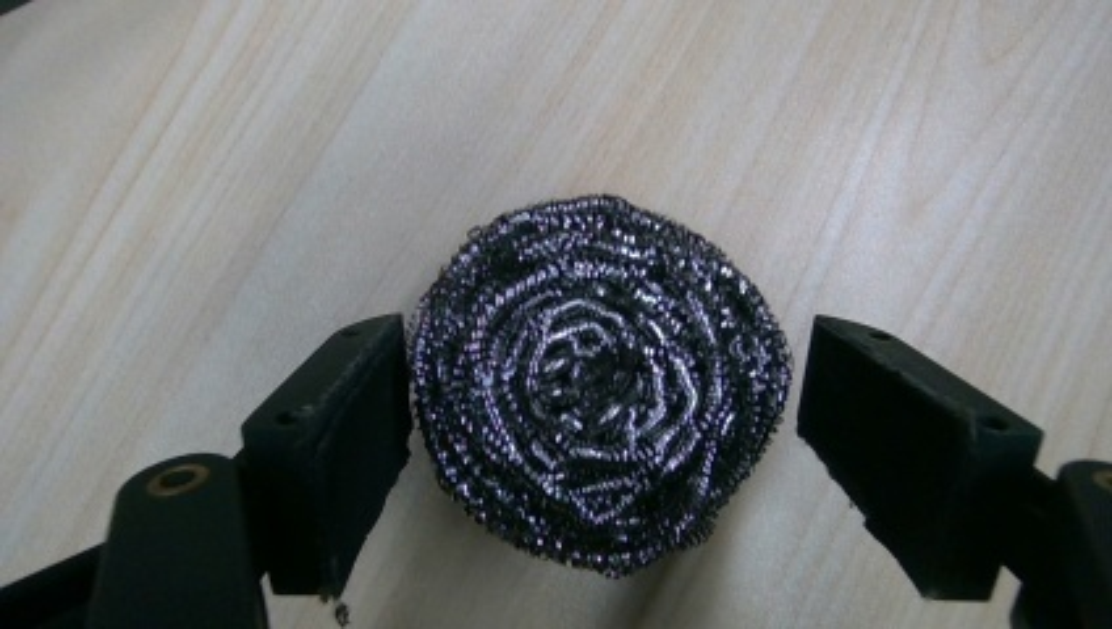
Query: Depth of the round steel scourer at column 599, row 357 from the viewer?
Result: approx. 8.1 centimeters
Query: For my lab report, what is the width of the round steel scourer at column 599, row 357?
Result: approx. 5.4 centimeters
